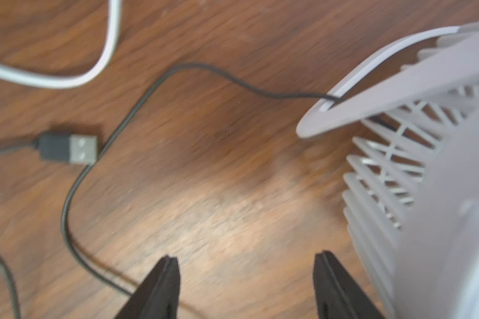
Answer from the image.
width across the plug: 14 mm
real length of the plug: 29 mm
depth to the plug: 129 mm
